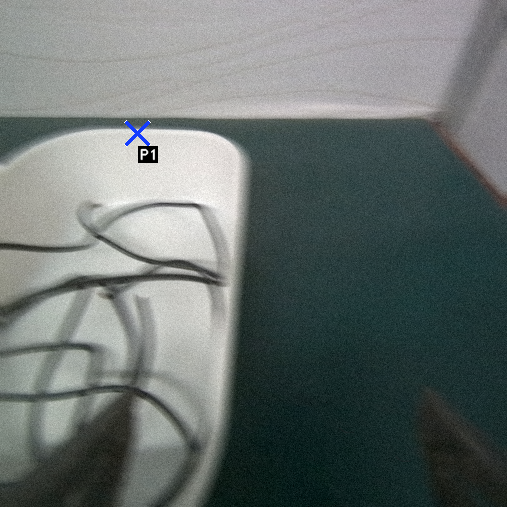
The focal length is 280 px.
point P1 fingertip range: 217 millimeters
